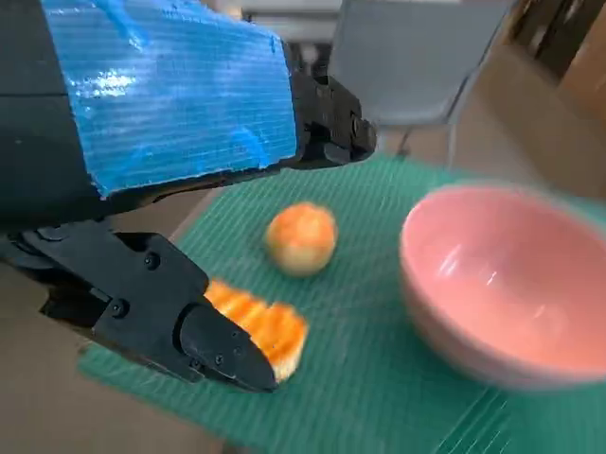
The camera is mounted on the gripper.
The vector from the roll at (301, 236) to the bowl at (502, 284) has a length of 0.216 metres.
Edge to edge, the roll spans 0.077 metres.
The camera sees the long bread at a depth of 0.303 metres.
